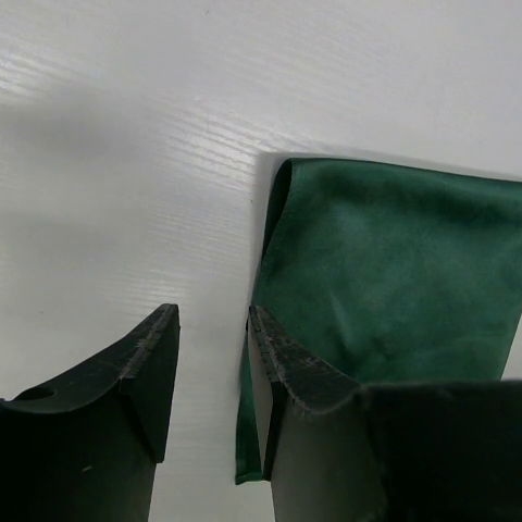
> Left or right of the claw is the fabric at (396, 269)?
Pretty sure it's right.
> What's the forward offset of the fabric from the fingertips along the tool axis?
Estimated 112 millimetres.
